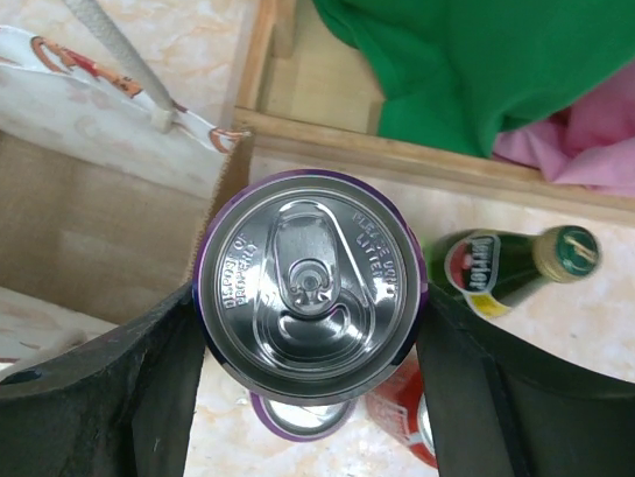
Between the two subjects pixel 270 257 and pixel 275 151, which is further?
pixel 275 151

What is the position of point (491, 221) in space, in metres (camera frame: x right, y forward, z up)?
(0.159, 0.413, 0.016)

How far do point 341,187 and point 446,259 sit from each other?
0.201 m

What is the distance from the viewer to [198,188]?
353 mm

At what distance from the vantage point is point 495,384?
0.265 ft

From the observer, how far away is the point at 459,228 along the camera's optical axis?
0.408 m

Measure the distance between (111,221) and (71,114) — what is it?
3.71 inches

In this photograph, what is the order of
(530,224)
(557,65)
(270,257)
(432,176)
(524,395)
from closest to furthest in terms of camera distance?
(524,395) → (270,257) → (557,65) → (432,176) → (530,224)

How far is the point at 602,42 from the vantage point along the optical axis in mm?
208

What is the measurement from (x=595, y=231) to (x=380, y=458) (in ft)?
0.946

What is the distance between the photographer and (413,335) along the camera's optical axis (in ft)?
0.387

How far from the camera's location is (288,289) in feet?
0.383

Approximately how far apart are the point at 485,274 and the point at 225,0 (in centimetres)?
34.5

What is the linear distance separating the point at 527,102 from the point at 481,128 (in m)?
0.058

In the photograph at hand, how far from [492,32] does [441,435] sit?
0.254 metres

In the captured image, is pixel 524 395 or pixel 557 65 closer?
pixel 524 395

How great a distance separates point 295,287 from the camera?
0.382 ft

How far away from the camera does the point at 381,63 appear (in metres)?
0.402

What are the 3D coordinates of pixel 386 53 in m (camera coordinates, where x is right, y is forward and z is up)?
(0.062, 0.404, 0.167)

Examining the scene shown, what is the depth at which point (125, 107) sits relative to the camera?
0.273 metres

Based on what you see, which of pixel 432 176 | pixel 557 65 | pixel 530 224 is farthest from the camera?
pixel 530 224

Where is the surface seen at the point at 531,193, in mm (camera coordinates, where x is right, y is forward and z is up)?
(184, 385, 39)

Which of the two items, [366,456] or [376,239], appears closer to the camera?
[376,239]
